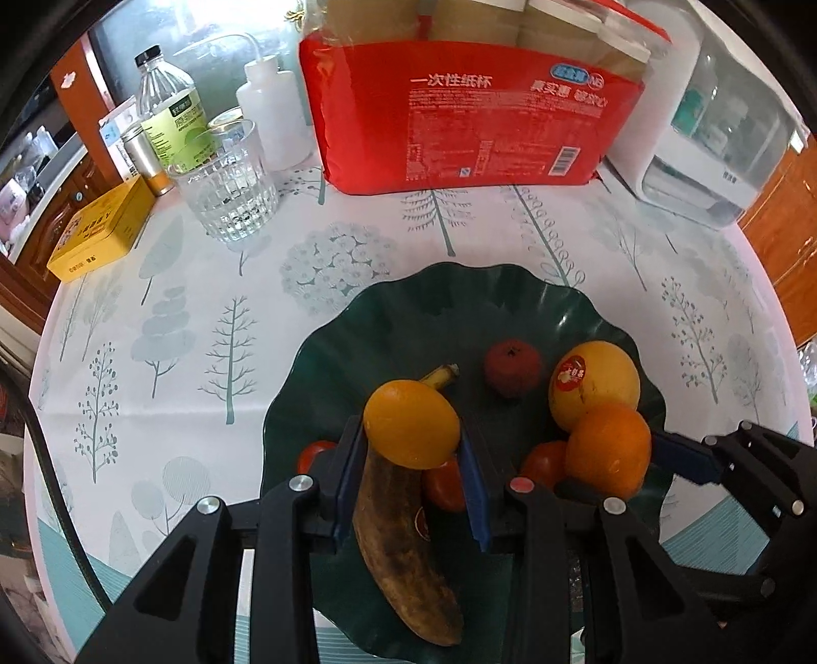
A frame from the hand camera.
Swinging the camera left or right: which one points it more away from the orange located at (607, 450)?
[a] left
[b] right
[a]

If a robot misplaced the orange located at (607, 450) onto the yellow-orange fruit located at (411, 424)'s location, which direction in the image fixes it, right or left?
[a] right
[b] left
[a]

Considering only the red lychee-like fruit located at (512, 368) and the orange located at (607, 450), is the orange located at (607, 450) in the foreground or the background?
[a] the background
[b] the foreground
[b]

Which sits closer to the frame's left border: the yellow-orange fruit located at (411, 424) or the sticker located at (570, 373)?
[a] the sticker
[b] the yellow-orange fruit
[b]

